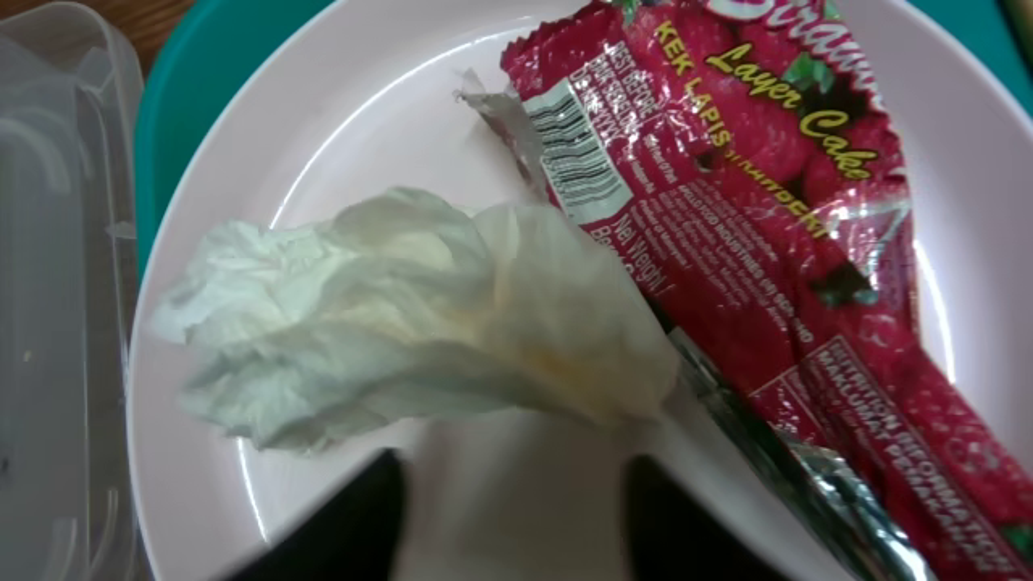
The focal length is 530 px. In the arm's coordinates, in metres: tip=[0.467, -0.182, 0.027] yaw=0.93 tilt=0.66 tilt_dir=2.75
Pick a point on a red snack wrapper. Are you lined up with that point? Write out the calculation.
Red snack wrapper: at (759, 212)
Going straight down, the gripper lands at: (530, 461)
Gap right in the picture ≈ 0.044 m
Gap up in the picture ≈ 0.046 m
Picture right, in the arm's axes = (cos(yaw), sin(yaw)) = (cos(0.93), sin(0.93)) = (0.598, 0.802)
Picture up, in the arm's axes = (-sin(yaw), cos(yaw)) = (-0.802, 0.598)
Move = gap right · picture right + gap up · picture up = 0.044 · (0.598, 0.802) + 0.046 · (-0.802, 0.598) = (-0.011, 0.063) m
New position = tip + move = (0.467, -0.182) + (-0.011, 0.063) = (0.456, -0.119) m
Length of the move = √((-0.011)² + 0.063²) = 0.064 m
Lined up (within 0.02 m)? 0.064 ≥ 0.02, so no
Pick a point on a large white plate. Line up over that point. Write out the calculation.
Large white plate: at (325, 97)
Going straight down, the gripper lands at: (530, 461)
Gap right in the picture ≈ -0.047 m
Gap up in the picture ≈ 0.083 m
Picture right, in the arm's axes = (cos(yaw), sin(yaw)) = (cos(0.93), sin(0.93)) = (0.598, 0.802)
Picture up, in the arm's axes = (-sin(yaw), cos(yaw)) = (-0.802, 0.598)
Move = gap right · picture right + gap up · picture up = -0.047 · (0.598, 0.802) + 0.083 · (-0.802, 0.598) = (-0.095, 0.012) m
New position = tip + move = (0.467, -0.182) + (-0.095, 0.012) = (0.372, -0.170) m
Length of the move = √((-0.095)² + 0.012²) = 0.096 m
Already lined up (within 0.02 m)? 0.096 ≥ 0.02, so no
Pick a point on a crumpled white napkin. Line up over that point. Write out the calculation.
Crumpled white napkin: at (405, 325)
Going straight down, the gripper lands at: (530, 461)
Gap right in the picture ≈ -0.022 m
Gap up in the picture ≈ 0.027 m
Picture right, in the arm's axes = (cos(yaw), sin(yaw)) = (cos(0.93), sin(0.93)) = (0.598, 0.802)
Picture up, in the arm's axes = (-sin(yaw), cos(yaw)) = (-0.802, 0.598)
Move = gap right · picture right + gap up · picture up = -0.022 · (0.598, 0.802) + 0.027 · (-0.802, 0.598) = (-0.035, -0.001) m
New position = tip + move = (0.467, -0.182) + (-0.035, -0.001) = (0.432, -0.183) m
Length of the move = √((-0.035)² + (-0.001)²) = 0.035 m
Already lined up (within 0.02 m)? 0.035 ≥ 0.02, so no
